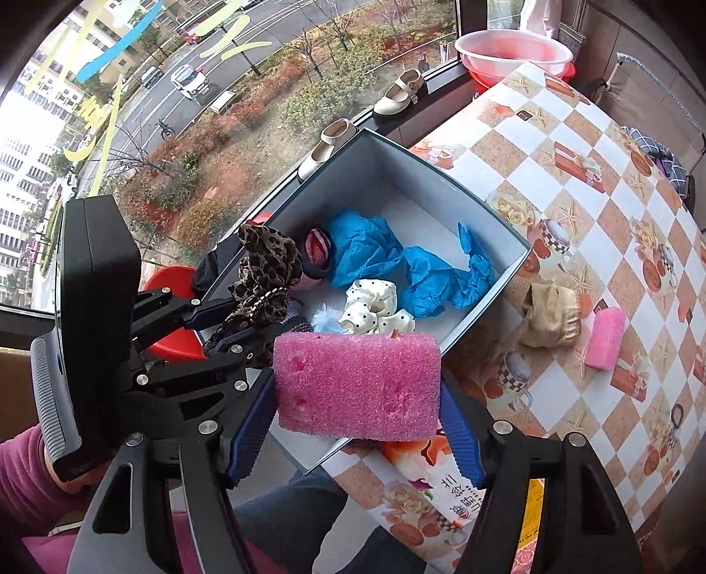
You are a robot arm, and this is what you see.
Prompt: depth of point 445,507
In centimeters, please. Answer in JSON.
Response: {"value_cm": 20.0}

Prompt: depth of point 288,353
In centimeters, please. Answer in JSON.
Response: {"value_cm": 11.3}

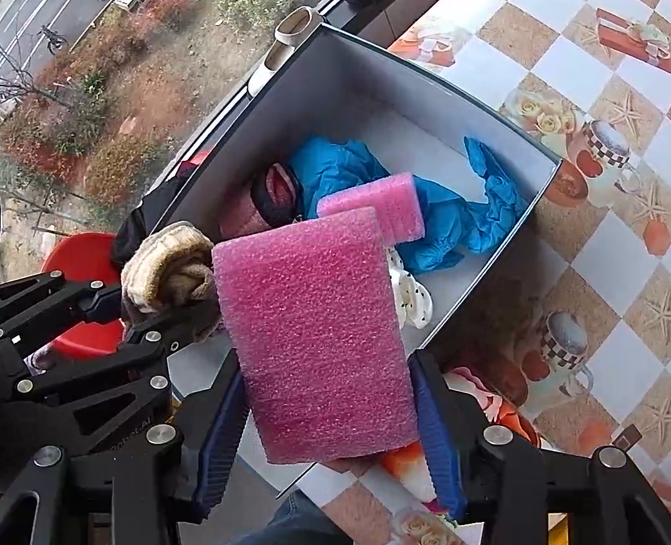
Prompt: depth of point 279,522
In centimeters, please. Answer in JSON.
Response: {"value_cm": 44.9}

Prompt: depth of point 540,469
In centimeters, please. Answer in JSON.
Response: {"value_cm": 6.2}

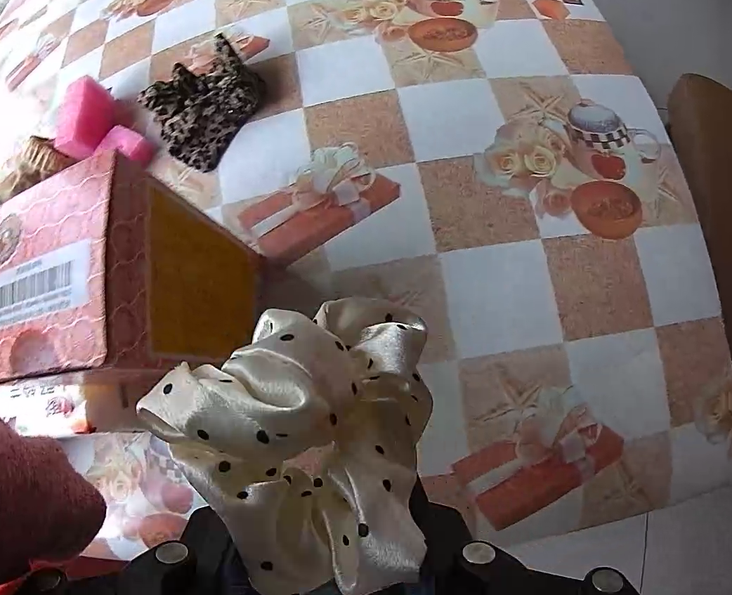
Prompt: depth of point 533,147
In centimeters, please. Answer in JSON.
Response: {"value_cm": 25.9}

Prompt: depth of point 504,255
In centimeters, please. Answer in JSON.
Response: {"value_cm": 24.8}

